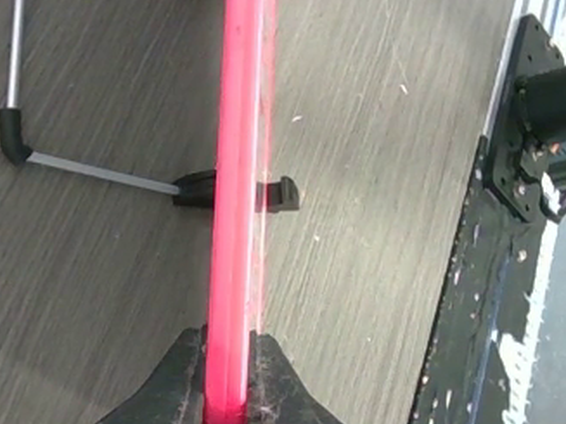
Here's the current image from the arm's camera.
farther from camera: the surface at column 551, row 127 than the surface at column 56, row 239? yes
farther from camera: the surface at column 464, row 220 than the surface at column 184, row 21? yes
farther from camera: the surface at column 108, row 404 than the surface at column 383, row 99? no
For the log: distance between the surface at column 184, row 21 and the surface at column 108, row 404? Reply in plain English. About 8.6in apart.
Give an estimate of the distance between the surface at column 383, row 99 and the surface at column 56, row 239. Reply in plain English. About 11.2in.
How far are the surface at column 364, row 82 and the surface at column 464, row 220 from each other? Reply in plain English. It comes to 5.6in.
